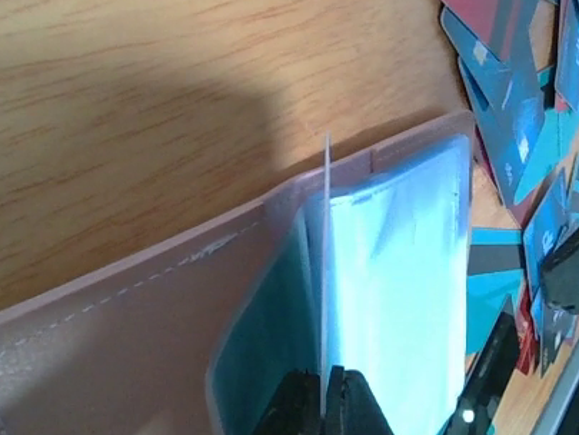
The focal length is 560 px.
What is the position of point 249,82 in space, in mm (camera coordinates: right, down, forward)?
(-8, -27, 111)

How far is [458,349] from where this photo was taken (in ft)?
0.631

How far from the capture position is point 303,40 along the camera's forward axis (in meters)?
0.121

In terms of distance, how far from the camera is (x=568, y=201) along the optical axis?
305 mm

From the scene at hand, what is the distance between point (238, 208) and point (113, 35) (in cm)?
4.2

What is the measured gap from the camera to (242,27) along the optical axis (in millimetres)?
108

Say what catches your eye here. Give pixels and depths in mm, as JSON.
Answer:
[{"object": "open card holder", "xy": [109, 352], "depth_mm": 96}]

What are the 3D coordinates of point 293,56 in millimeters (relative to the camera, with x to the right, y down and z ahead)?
(1, -35, 120)

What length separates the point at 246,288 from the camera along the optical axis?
0.386 ft

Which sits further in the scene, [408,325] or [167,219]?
[408,325]

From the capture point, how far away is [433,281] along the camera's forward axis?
166mm

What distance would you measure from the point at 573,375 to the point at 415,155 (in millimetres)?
344

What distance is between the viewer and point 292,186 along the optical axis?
12.4 centimetres

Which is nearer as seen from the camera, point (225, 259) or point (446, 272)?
point (225, 259)

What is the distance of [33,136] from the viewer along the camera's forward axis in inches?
3.21

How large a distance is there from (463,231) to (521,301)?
122 mm

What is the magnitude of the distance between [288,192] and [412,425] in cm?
9.7

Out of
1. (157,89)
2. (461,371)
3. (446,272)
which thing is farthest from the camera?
(461,371)
